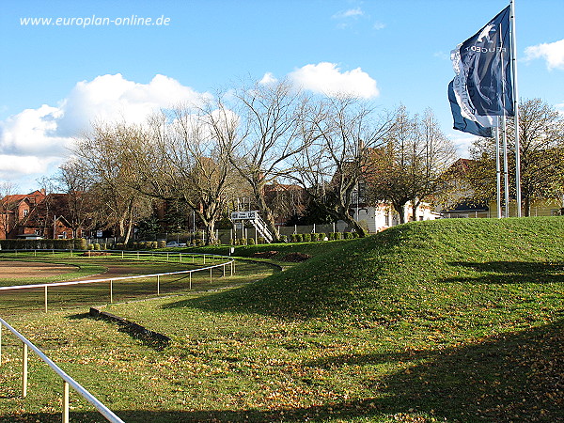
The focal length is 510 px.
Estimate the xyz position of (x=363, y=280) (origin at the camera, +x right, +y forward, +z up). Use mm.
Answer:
(2268, 14227, -1927)

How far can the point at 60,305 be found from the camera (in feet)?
55.1

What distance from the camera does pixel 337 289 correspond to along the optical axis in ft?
46.0

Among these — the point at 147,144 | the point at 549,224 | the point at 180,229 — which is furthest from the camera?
the point at 180,229

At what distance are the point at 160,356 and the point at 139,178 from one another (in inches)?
1627

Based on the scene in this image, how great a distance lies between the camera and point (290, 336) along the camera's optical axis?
10969 millimetres

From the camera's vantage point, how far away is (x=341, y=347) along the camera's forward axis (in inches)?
390

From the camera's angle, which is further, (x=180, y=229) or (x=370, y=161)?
(x=180, y=229)

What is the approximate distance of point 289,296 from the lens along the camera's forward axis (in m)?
14.6

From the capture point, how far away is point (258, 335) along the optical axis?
36.7 ft

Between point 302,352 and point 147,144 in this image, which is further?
point 147,144

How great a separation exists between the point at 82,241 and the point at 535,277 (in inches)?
2213

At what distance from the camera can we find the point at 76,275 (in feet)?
93.0

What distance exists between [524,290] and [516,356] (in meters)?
4.66

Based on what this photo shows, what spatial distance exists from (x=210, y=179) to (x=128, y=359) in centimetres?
3891

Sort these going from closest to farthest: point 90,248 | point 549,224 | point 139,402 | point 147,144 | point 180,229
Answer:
point 139,402, point 549,224, point 147,144, point 90,248, point 180,229

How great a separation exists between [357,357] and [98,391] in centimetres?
438

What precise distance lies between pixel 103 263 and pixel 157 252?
27.9 ft

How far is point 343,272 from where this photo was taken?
1530cm

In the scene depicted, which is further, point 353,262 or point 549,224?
point 549,224

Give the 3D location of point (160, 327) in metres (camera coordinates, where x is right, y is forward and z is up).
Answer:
(-2.88, 12.05, -2.74)

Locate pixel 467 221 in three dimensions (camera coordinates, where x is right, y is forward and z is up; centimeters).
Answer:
(702, 1928, -37)

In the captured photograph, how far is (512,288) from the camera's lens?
12812 millimetres
